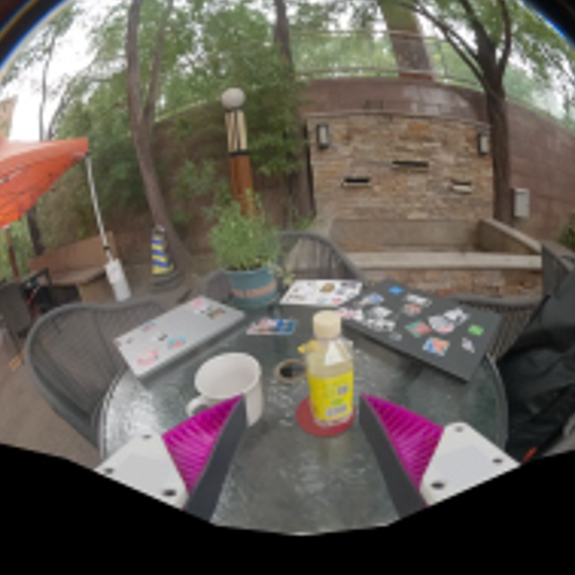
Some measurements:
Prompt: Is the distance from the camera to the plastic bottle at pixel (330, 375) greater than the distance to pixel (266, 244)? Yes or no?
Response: no

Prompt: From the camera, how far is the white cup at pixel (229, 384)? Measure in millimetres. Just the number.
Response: 399

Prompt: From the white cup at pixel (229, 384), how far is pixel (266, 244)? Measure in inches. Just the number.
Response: 15.8

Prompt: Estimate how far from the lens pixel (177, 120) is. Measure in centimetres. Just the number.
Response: 252.0

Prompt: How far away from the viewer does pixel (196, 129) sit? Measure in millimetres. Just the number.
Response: 2551

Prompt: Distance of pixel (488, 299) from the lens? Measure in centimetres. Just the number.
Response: 60.5

